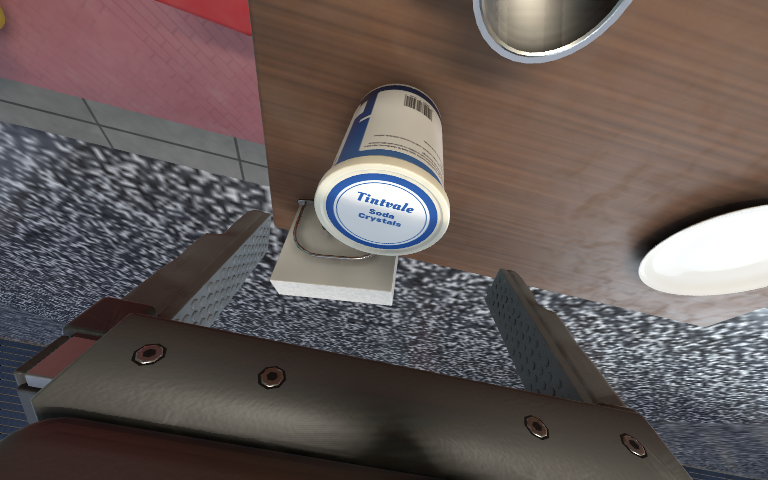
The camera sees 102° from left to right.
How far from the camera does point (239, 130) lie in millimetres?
1274

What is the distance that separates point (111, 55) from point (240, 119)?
44.3 centimetres

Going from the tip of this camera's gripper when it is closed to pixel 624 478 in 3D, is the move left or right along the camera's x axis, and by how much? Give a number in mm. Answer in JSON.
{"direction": "right", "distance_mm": 42}

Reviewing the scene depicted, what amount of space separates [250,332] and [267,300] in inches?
40.60

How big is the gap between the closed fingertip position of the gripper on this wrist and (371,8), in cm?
21.7

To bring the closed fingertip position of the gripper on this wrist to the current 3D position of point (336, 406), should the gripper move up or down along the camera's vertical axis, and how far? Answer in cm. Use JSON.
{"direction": "down", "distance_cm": 1.9}

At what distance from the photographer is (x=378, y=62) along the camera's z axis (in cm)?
28.2

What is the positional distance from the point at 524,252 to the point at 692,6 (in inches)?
12.23

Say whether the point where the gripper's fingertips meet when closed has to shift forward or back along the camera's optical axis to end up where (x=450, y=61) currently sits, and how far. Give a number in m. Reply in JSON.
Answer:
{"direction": "forward", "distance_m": 0.121}

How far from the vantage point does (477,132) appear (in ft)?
1.063

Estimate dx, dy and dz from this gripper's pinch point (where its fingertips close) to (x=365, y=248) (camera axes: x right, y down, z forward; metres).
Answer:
(-0.018, -0.001, 0.141)

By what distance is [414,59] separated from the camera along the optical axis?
0.905 feet

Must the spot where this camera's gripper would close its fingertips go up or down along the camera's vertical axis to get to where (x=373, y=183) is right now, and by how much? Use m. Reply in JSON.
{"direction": "up", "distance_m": 0.050}

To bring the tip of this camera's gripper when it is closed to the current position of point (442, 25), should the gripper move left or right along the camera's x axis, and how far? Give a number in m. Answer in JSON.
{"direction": "right", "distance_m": 0.047}

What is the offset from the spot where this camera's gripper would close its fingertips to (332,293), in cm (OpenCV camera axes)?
(-6.3, 5.5, 22.7)

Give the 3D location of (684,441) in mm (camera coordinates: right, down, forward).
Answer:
(4726, 3169, 4924)

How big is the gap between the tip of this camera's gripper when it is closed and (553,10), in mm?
204

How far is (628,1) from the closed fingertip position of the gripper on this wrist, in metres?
0.181

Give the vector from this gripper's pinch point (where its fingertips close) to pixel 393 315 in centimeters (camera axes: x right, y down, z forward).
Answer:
(7.7, 60.4, 239.1)

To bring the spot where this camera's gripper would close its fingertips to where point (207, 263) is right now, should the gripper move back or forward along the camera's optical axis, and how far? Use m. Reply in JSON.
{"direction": "back", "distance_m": 0.054}
